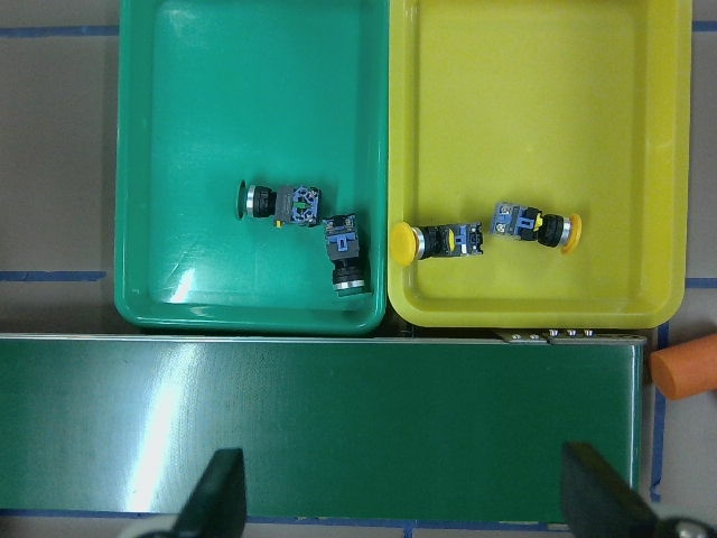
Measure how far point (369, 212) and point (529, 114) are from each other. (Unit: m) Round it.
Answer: Somewhere around 0.17 m.
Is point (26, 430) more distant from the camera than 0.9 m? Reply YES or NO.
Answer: NO.
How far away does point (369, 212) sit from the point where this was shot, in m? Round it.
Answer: The camera is 0.49 m from point (369, 212).
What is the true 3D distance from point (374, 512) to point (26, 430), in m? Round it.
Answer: 0.31 m or so.
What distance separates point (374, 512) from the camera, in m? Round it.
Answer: About 0.44 m from the camera.
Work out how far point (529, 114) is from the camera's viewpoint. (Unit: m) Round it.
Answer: Around 0.49 m.
